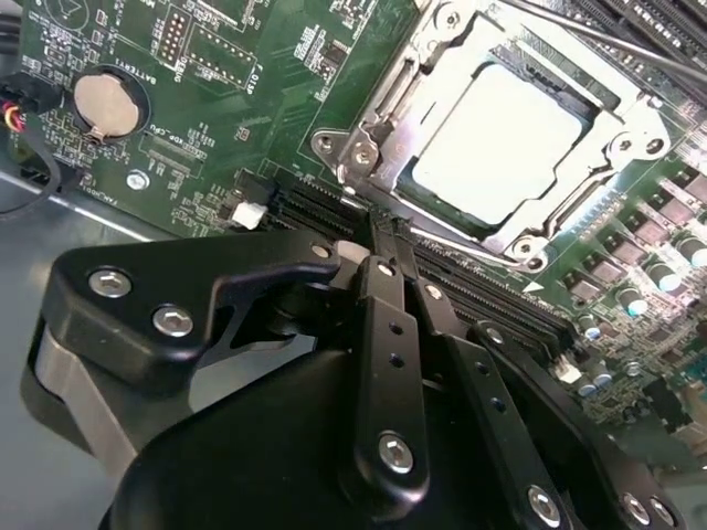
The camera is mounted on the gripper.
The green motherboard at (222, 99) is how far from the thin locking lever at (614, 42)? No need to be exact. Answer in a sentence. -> The thin locking lever at (614, 42) and the green motherboard at (222, 99) are 5 inches apart.
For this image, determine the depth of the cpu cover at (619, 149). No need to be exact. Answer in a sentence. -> The range from the camera to the cpu cover at (619, 149) is 5 inches.
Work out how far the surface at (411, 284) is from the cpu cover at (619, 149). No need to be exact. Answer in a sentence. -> A string stretched from the surface at (411, 284) to the cpu cover at (619, 149) would measure 3 inches.
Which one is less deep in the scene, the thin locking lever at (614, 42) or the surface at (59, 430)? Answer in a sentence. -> Of the thin locking lever at (614, 42) and the surface at (59, 430), the one in front from the camera's view is the surface at (59, 430).
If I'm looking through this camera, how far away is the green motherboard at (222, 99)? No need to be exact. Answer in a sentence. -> In camera coordinates, the green motherboard at (222, 99) has a depth of 6 inches.
